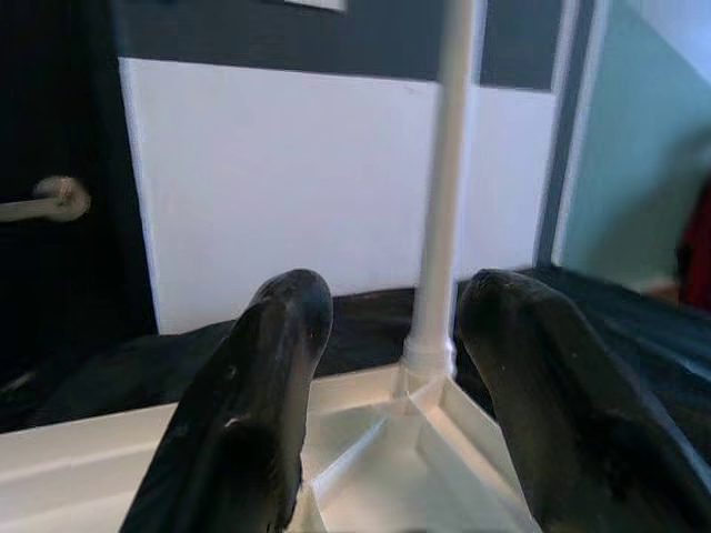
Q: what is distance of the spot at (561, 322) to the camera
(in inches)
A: The camera is 2.8 in from the spot at (561, 322).
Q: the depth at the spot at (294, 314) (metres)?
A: It's roughly 0.079 m from the lens.
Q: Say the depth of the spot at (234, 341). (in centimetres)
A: Somewhere near 7.2 cm.
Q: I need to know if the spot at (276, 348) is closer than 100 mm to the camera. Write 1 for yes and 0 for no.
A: 1
